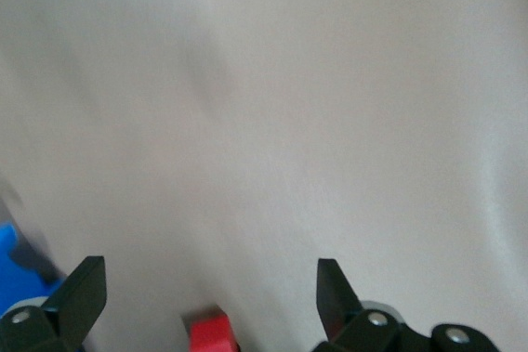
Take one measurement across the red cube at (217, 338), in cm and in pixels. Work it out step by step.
True size ≈ 4.0 cm
Endpoints: (190, 338), (234, 338)
Size in pixels = 234 - 190 = 44 px
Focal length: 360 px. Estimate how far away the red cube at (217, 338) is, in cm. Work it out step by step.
Distance = focal length * true size / size in pixels = 360 * 4.0 / 44 = 32.7 cm
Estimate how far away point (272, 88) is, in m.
0.303
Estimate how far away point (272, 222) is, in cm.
32.1
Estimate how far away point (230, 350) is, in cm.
30.3
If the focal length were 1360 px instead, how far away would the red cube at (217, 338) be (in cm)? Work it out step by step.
Distance = focal length * true size / size in pixels = 1360 * 4.0 / 44 = 123.6 cm
